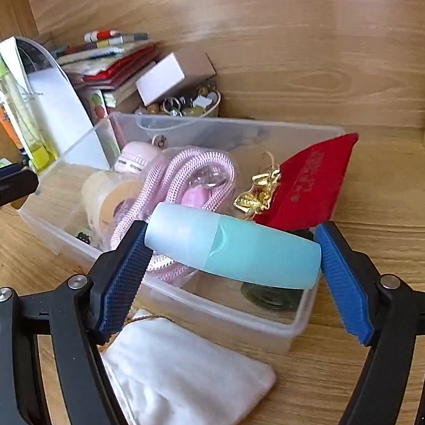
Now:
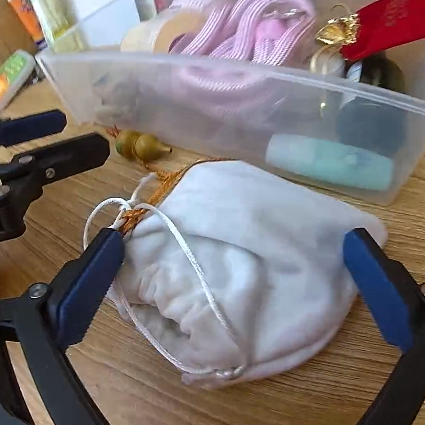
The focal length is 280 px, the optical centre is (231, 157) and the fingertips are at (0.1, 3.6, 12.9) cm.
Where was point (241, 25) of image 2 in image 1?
[169, 195]
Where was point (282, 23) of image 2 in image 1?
[204, 192]
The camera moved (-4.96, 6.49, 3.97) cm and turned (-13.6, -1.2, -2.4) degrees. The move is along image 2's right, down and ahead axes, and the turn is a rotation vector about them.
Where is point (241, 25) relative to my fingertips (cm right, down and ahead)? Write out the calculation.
In image 1: (169, 195)
Lens distortion: too large to triangulate
Depth by eye: about 17.0 cm
Right of the camera: about 0.6 cm
Down from the camera: about -8.7 cm
From the fingertips = (right, down, depth) - fingertips = (0.6, -8.7, 17.0) - (0.1, 3.6, 12.9) = (0.5, -12.3, 4.1) cm
Would closing now pinch that exact spot? no
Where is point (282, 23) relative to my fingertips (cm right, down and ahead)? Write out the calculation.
In image 1: (204, 192)
Lens distortion: too large to triangulate
Depth by eye: about 16.6 cm
Right of the camera: about 3.3 cm
Down from the camera: about -8.7 cm
From the fingertips = (right, down, depth) - fingertips = (3.3, -8.7, 16.6) - (0.1, 3.6, 12.9) = (3.2, -12.3, 3.7) cm
Would closing now pinch that exact spot? no
